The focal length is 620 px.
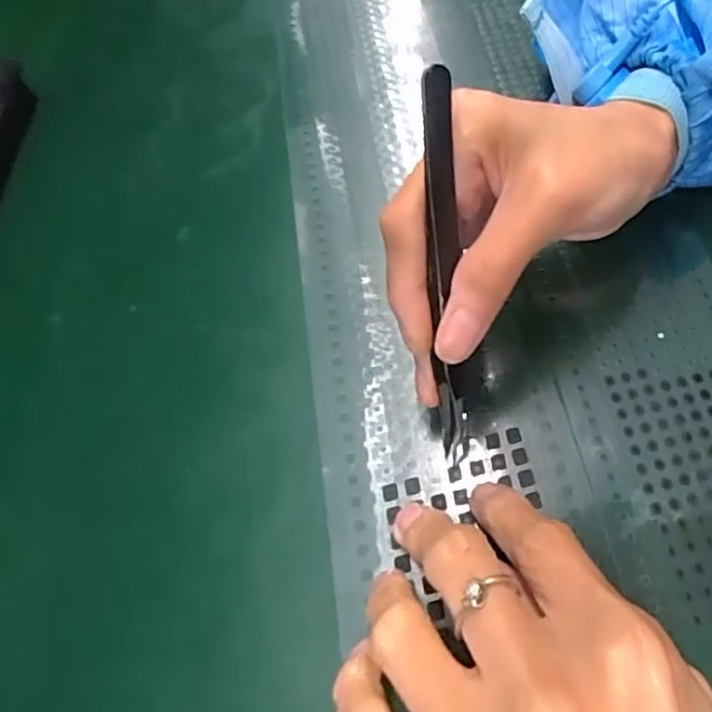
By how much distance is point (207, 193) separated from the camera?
0.28 m

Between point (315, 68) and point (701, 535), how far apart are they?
26.3cm

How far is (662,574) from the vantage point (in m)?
0.18

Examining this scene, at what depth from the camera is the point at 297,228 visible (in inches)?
10.31

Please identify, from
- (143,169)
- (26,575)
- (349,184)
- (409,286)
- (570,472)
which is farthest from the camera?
(143,169)

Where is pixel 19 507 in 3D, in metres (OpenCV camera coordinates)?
(-0.104, 0.044, 0.238)

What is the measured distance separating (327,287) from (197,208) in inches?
2.95

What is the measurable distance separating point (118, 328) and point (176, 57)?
16.0cm

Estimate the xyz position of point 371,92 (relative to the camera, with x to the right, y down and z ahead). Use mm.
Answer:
(7, -128, 287)

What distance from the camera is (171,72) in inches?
12.60

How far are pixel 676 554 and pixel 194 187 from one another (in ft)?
0.77

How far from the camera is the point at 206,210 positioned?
0.28 metres

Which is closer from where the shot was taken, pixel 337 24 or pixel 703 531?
pixel 703 531

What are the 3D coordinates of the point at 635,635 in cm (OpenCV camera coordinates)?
(5.5, 5.3, 12.2)

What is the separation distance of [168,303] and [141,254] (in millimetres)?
30

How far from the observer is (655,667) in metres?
0.12

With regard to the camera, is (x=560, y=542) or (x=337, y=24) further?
(x=337, y=24)

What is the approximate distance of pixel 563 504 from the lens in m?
0.19

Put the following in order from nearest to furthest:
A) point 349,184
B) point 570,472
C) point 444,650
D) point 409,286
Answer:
point 444,650, point 409,286, point 570,472, point 349,184

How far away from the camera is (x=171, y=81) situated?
0.32 m

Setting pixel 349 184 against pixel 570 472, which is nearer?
pixel 570 472

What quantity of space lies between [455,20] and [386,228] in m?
0.20

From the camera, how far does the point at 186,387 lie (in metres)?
0.24
